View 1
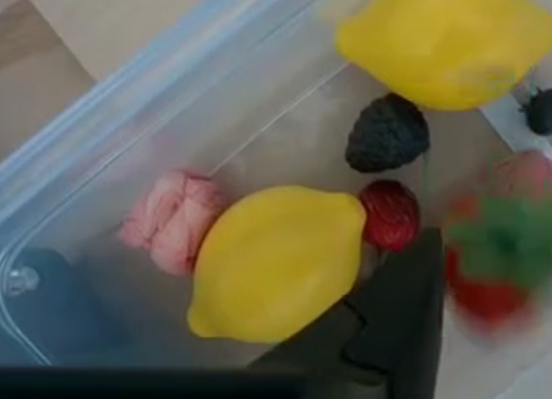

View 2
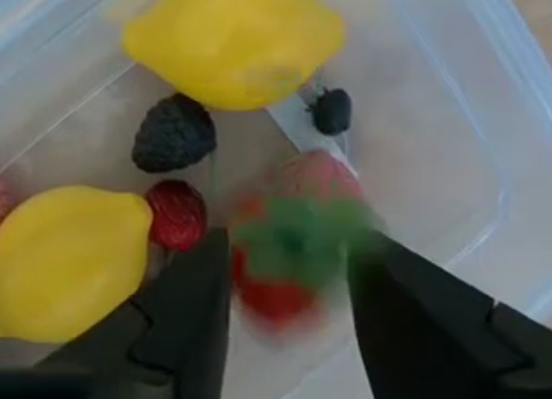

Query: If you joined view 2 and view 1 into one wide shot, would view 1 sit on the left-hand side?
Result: yes
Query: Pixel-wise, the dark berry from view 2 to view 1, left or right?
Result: right
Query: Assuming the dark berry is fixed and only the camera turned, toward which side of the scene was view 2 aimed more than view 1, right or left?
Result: right
